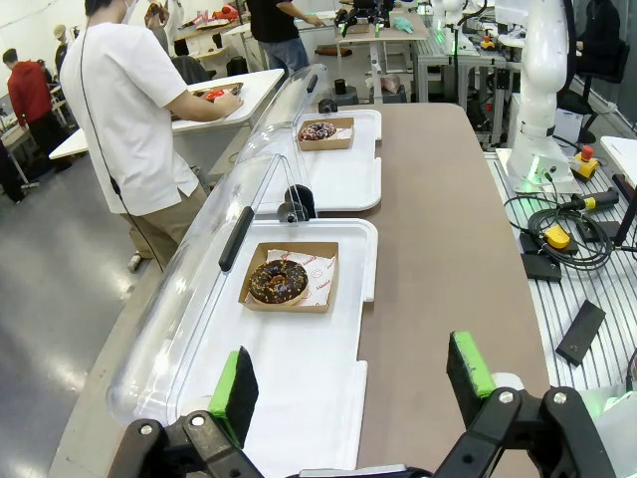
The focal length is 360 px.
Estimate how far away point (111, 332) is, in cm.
169.5
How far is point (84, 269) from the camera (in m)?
2.12
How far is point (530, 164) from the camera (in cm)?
86.5
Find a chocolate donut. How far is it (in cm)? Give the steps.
Pixel: (280, 281)
Edges: (249, 282), (308, 282)
Size in the image = 308 - 249 = 59 px
Actual size ≈ 9.2 cm
Distance = focal length × actual size / size in the image = 360 × 9.2 / 59 = 56.1 cm
